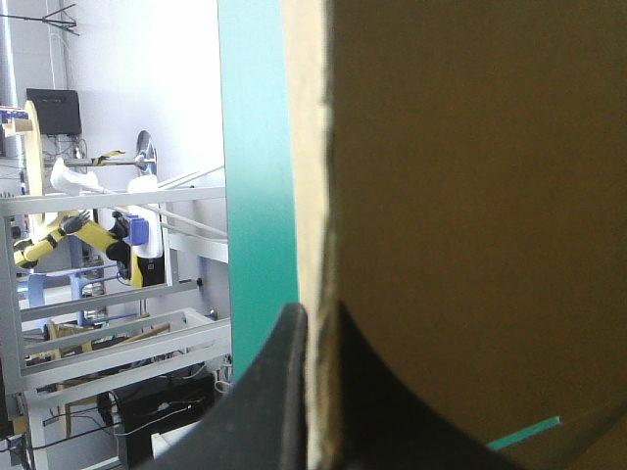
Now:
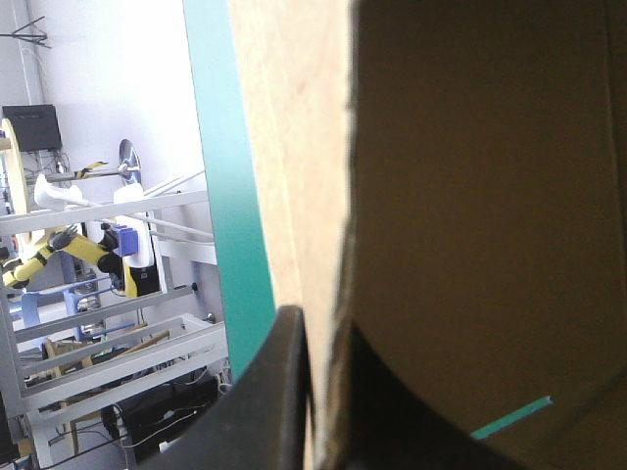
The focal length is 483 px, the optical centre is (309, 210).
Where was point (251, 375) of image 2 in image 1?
on the gripper
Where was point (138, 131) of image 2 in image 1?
[158, 124]
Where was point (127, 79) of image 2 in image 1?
[151, 72]
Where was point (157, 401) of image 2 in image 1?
[153, 393]
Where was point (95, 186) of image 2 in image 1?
[111, 174]
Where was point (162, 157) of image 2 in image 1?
[178, 151]
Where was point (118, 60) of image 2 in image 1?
[144, 52]
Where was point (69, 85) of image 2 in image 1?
[93, 73]
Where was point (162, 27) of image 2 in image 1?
[190, 24]
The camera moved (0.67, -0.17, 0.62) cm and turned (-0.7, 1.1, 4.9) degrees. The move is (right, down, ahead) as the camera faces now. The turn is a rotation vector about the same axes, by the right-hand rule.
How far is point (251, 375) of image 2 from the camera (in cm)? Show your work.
Match in image 1: it moves with the camera, so can't triangulate
Estimated depth: about 8.4 cm
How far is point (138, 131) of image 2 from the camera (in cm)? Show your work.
Match in image 1: (158, 124)
Lens distortion: small
With the camera's turn undone = (158, 124) rotated by (0.7, -1.1, -4.9) degrees = (140, 131)
Disparity in x = 140 - 138 = 2 px, too small to triangulate
Estimated depth: about 281.3 cm
